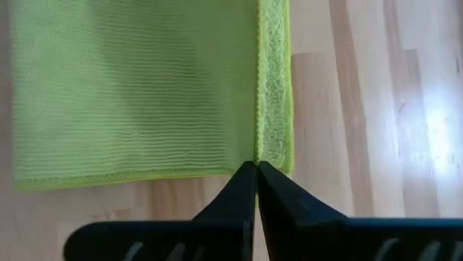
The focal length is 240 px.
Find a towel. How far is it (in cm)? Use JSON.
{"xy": [138, 95], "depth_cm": 12.4}
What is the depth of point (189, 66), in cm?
13.0
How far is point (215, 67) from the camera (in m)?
0.133
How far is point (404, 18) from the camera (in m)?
0.175
